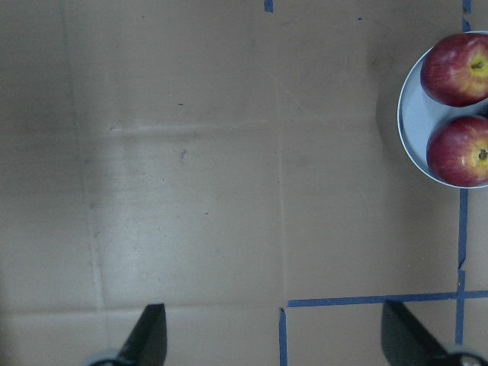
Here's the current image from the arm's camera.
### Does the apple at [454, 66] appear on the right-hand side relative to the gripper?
Yes.

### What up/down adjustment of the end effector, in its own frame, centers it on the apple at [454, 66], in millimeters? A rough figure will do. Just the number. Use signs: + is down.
-157

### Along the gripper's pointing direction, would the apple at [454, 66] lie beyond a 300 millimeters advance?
No.

